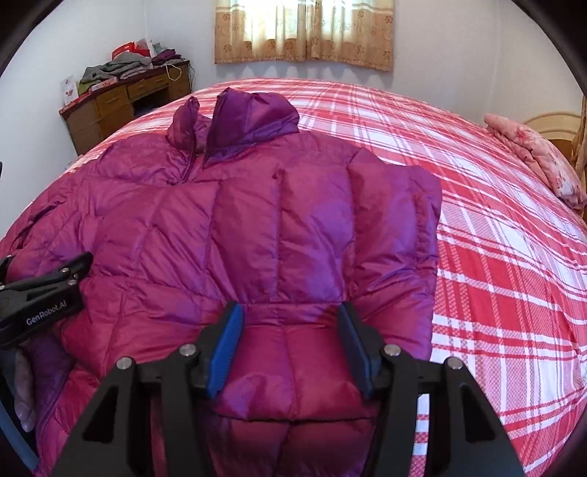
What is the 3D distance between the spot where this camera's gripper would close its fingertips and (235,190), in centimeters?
8.3

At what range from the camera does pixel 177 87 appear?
1558mm

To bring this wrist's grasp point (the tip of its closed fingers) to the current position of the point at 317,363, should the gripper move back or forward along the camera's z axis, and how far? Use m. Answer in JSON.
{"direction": "back", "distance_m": 0.042}

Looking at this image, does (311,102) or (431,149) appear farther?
(311,102)

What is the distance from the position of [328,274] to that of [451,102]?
207.3cm

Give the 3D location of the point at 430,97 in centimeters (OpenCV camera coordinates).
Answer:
(113.0, -124.1, 126.4)

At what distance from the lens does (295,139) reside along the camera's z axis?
0.199 meters

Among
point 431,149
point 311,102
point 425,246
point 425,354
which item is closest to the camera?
point 425,354

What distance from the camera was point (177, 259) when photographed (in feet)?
0.384

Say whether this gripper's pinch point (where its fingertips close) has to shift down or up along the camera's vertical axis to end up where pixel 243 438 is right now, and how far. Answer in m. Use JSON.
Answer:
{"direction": "down", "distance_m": 0.033}

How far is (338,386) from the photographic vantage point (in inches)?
2.93

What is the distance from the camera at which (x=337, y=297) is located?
0.111 meters

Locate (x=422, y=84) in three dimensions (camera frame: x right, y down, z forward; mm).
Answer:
(1049, -1328, 1212)

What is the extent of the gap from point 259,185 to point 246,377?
109 mm

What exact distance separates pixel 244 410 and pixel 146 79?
2.174m

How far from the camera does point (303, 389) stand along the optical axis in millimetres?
76

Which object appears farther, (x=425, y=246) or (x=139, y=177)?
(x=139, y=177)

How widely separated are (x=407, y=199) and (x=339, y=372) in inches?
4.13

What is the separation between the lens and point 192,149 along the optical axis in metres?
0.196

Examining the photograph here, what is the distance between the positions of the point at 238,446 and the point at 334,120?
410 mm

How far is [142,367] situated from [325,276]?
92 mm

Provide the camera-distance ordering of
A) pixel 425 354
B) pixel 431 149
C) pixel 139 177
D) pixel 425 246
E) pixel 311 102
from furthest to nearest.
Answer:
pixel 311 102 > pixel 431 149 > pixel 139 177 > pixel 425 246 > pixel 425 354

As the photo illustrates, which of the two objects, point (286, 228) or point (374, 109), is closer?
point (286, 228)

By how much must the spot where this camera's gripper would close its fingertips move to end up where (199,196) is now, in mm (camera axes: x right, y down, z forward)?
(-59, -73, 8)

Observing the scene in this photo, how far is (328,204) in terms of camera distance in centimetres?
12.6

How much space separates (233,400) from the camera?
70mm

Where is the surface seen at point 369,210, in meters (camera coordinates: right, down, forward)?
(0.045, -0.023, 0.122)
